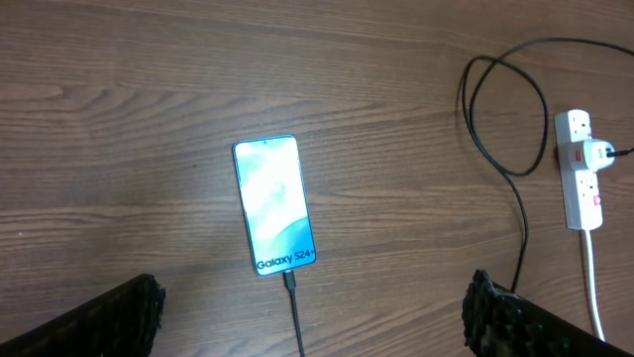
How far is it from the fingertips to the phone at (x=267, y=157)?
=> 29.7 cm
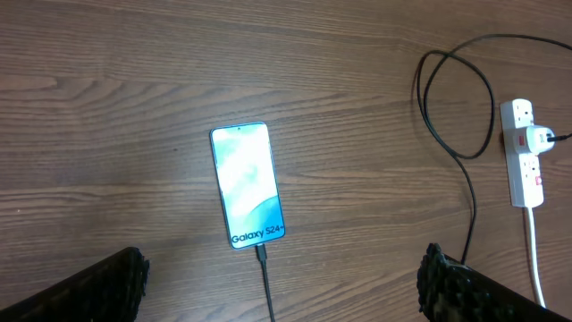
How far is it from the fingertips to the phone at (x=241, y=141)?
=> 29.7 cm
